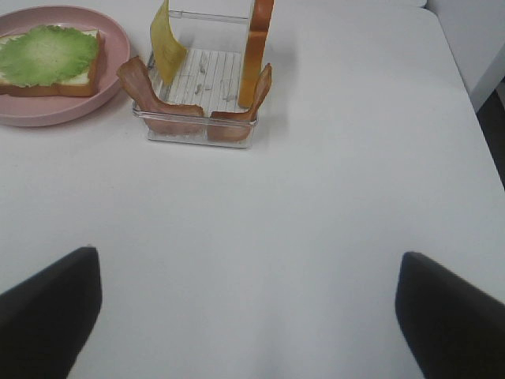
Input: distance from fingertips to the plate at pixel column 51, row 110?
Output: 0.419 m.
